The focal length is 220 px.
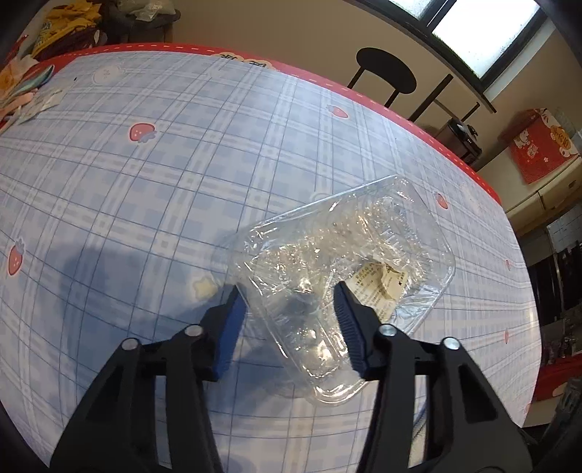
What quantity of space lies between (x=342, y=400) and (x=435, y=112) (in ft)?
5.000

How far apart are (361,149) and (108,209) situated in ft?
0.802

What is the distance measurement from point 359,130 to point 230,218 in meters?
0.200

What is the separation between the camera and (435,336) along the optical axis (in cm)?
16.1

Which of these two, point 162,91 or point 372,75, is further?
point 372,75

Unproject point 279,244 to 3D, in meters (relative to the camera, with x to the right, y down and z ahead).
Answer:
(-0.008, 0.007, 0.148)

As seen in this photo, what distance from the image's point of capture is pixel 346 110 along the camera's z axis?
0.856 ft

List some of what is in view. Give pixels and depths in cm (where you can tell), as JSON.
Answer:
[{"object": "torn paper label", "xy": [378, 287], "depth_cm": 15.1}, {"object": "clear plastic tray", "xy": [342, 276]}]

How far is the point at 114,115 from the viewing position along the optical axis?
0.144 metres

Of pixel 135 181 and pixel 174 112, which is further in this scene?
pixel 174 112

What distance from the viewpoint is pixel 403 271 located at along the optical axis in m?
0.174

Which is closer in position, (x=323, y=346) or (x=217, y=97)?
(x=323, y=346)

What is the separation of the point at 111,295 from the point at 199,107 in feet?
0.584

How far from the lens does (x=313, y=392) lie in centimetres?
11.4

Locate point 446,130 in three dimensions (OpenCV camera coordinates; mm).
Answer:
(834, -554, 894)

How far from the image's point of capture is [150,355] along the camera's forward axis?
6.0cm

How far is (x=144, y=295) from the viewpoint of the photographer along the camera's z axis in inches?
4.16

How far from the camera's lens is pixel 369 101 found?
30.8cm
